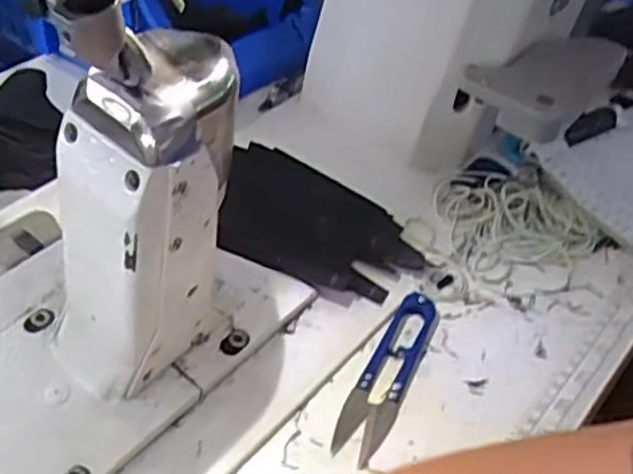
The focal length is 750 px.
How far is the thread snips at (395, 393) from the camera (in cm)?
43.0
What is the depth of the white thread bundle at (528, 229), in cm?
52.4
